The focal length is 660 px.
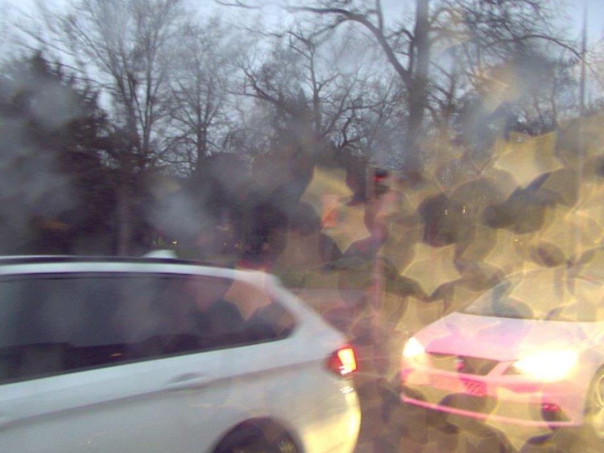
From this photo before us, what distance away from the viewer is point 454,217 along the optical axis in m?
76.5

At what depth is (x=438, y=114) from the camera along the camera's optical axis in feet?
60.7

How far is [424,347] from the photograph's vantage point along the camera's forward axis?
6.48 meters

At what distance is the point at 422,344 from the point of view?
6.61 m

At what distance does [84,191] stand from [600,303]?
20534mm

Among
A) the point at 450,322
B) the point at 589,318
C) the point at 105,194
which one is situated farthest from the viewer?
the point at 105,194

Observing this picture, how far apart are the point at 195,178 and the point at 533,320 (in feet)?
142

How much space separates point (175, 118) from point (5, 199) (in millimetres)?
10280

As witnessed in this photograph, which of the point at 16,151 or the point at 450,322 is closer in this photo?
the point at 450,322

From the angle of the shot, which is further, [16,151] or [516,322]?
[16,151]

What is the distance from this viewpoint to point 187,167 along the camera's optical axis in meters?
47.1

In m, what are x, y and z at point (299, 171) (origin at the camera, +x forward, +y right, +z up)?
(51.03, -0.34, 4.04)

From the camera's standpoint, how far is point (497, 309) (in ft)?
21.9

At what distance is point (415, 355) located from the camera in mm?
6557

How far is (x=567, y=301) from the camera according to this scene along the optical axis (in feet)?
28.9

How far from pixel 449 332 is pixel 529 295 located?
2.14 metres

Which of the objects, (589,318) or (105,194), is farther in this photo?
(105,194)

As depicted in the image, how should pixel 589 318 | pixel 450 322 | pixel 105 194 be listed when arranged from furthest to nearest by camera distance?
pixel 105 194 → pixel 450 322 → pixel 589 318

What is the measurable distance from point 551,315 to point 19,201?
22.4 metres

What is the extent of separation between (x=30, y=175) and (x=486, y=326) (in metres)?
25.0

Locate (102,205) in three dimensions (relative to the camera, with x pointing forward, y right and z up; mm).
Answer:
(27483, -8595, 901)

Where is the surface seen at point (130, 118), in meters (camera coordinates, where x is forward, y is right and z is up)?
(20.44, -5.42, 3.28)

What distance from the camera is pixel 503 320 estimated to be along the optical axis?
6477 mm
